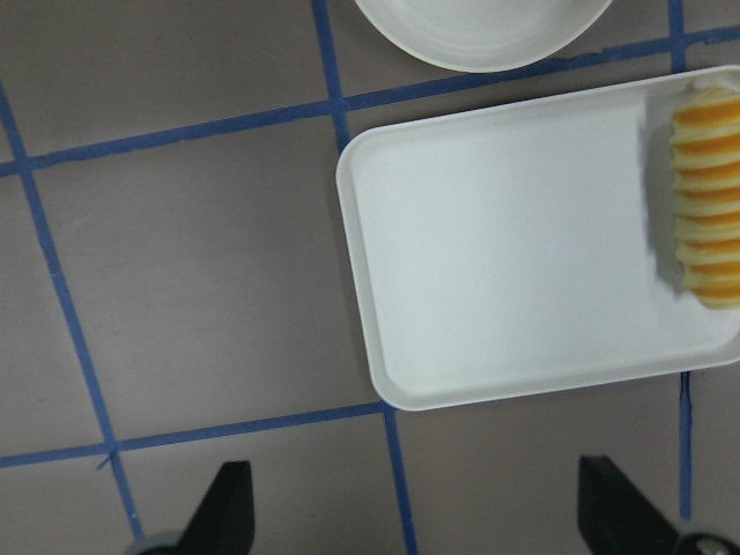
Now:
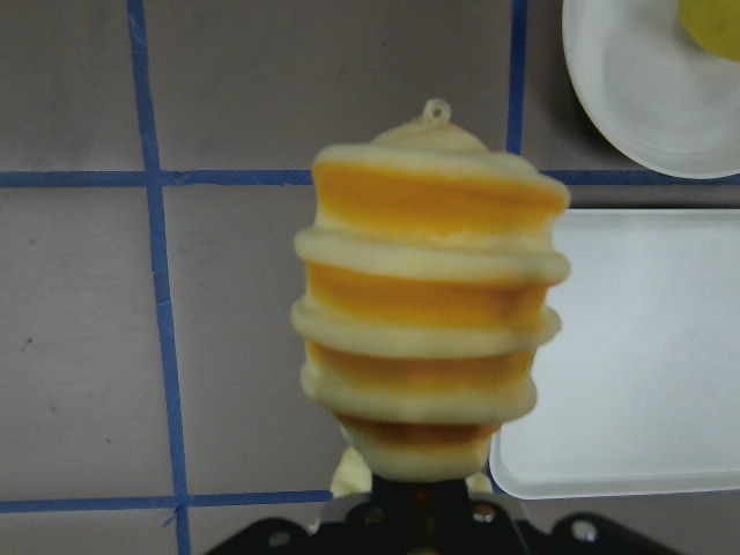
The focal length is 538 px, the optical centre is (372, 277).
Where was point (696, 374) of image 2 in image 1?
[569, 269]
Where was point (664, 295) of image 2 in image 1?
[515, 195]
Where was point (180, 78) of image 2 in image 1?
[24, 71]
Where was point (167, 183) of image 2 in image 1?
[34, 167]
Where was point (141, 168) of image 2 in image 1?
[11, 157]
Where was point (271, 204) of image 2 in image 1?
[124, 169]
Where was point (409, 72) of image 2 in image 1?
[217, 25]
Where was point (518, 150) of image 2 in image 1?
[336, 78]
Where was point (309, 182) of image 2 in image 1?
[155, 143]
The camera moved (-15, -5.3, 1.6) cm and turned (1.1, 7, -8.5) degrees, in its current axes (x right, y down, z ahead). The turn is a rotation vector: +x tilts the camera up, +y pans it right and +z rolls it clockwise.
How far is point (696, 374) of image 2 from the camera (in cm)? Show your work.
Same point in image 1: (569, 269)
Lens distortion: small
Corrected for the turn = (569, 269) rotated by (-1.1, -7, 8.5) degrees = (496, 303)
Disparity in x = 496 - 696 = -200 px
Pixels from centre = 496 - 372 = 124 px
Depth = (focal length * move right - pixels from centre * move ahead) / disparity = (538 * (-15) - 124 * 1.6) / (-200) = (-8070 - 198.4) / (-200) = -8268.4 / (-200) = 41.3 cm
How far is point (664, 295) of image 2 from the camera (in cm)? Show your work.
Same point in image 1: (515, 195)
Lens distortion: small
Corrected for the turn = (515, 195) rotated by (-1.1, -7, 8.5) degrees = (456, 224)
Disparity in x = 456 - 664 = -208 px
Pixels from centre = 456 - 372 = 84 px
Depth = (focal length * move right - pixels from centre * move ahead) / disparity = (538 * (-15) - 84 * 1.6) / (-208) = (-8070 - 134.4) / (-208) = -8204.4 / (-208) = 39.4 cm
